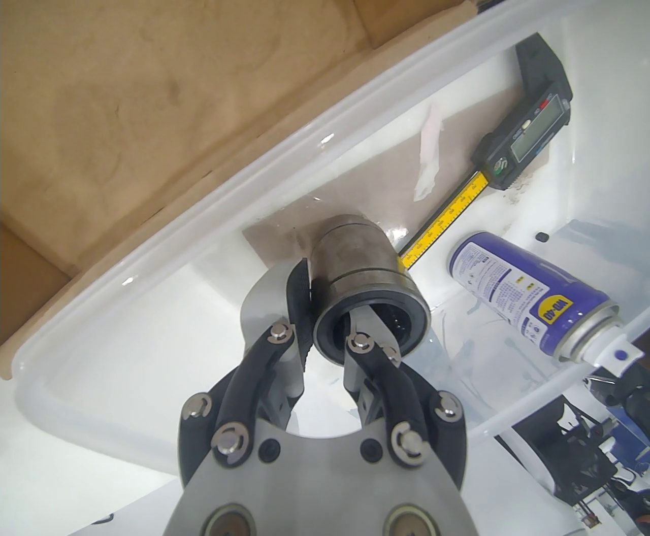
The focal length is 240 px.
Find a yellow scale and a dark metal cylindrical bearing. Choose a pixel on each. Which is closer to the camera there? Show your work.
Yellow scale: pixel (452, 209), depth ≈ 15.9 cm
Dark metal cylindrical bearing: pixel (357, 268), depth ≈ 11.4 cm
Comparison: 11.4 < 15.9
Closer to the camera: dark metal cylindrical bearing
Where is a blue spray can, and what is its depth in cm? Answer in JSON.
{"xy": [572, 321], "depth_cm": 11.3}
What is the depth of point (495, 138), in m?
0.137
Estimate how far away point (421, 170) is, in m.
0.150
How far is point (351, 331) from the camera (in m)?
0.101
